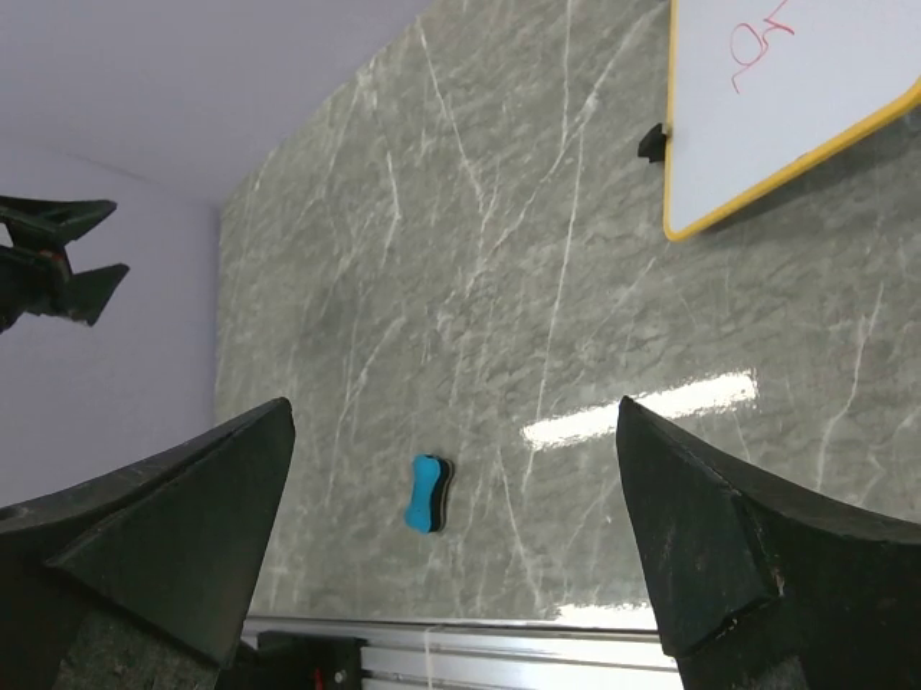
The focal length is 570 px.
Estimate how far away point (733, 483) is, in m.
0.089
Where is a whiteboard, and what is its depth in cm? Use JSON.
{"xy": [779, 82], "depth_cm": 30.4}
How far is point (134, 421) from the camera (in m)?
0.857
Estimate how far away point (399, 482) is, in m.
0.599
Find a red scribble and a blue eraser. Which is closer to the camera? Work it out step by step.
Red scribble: at (746, 28), depth ≈ 34.1 cm
Blue eraser: at (433, 473), depth ≈ 53.9 cm
Compare the depths: 34.1 < 53.9
Answer: red scribble
